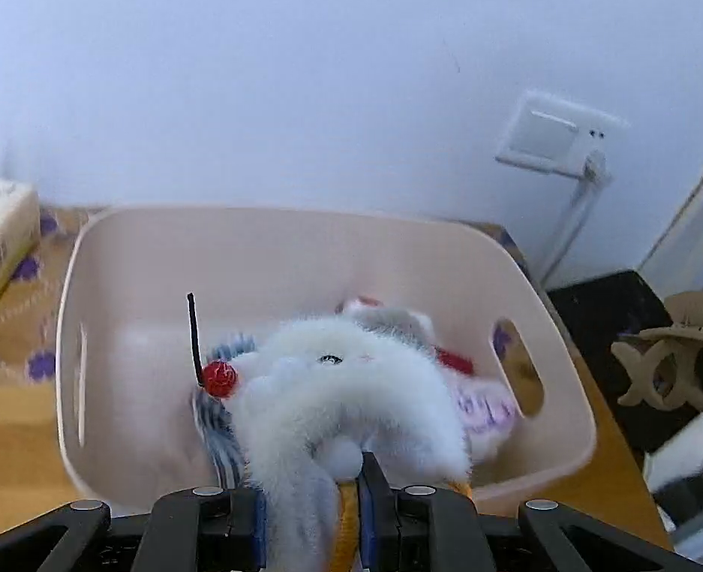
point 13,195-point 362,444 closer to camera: Point 362,444
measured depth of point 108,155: 0.426m
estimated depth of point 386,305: 0.412m
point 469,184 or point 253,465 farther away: Point 469,184
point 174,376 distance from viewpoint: 0.372m
